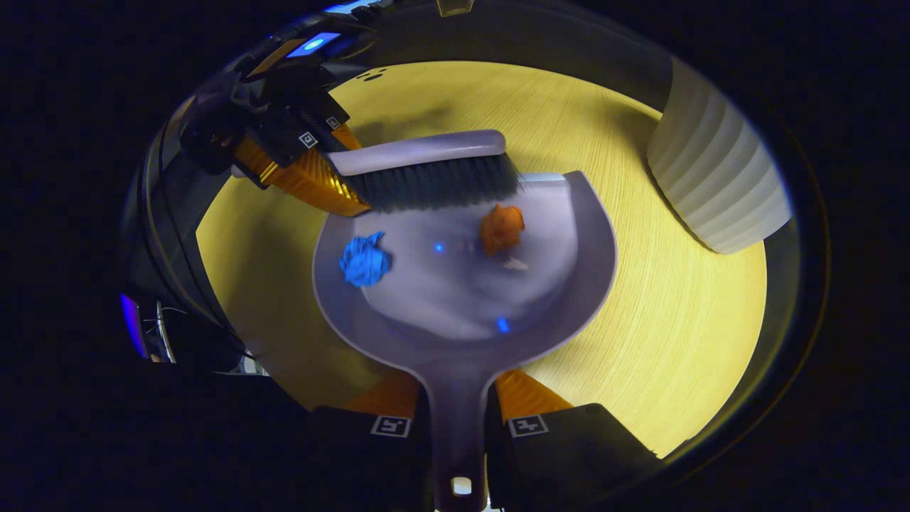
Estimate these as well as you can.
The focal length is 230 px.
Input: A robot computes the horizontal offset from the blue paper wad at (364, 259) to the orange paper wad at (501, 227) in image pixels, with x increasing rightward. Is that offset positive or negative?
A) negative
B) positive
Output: B)
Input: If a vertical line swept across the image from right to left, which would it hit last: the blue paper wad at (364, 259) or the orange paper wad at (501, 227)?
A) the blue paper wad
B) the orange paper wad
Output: A)
